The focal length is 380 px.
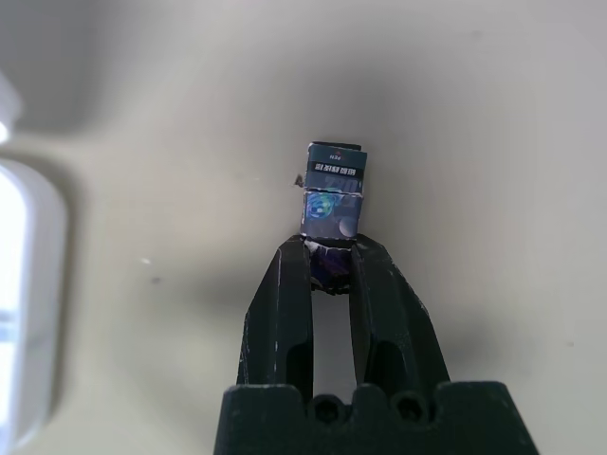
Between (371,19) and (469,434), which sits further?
(371,19)

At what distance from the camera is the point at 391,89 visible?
0.133 metres

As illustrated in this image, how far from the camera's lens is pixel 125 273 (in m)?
0.122

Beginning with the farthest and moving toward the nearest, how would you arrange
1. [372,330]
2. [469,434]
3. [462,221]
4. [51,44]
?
[462,221] → [51,44] → [372,330] → [469,434]

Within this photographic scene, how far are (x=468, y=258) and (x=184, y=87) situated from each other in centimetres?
11.8

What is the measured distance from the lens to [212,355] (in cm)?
12.8

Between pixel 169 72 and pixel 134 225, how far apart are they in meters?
0.052

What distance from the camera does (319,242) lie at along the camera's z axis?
11.3 cm

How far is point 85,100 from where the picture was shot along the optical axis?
11.9cm

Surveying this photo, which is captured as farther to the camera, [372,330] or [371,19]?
[371,19]

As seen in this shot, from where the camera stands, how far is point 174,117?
0.403 ft

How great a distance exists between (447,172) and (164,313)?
112 millimetres

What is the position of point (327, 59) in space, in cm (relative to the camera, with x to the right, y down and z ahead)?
(1.0, -5.9, 12.9)

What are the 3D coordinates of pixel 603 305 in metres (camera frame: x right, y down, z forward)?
(0.123, 0.031, 0.149)

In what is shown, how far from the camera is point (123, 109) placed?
0.120m

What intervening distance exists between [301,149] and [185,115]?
4.0cm

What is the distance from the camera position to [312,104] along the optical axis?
0.130 m

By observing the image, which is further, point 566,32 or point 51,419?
point 566,32

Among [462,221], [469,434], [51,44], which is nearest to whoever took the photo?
[469,434]

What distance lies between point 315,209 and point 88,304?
0.080m

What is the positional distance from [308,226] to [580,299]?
0.389 feet

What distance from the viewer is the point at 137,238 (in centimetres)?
12.3

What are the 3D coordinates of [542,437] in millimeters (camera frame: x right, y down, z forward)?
(97, 83, 147)
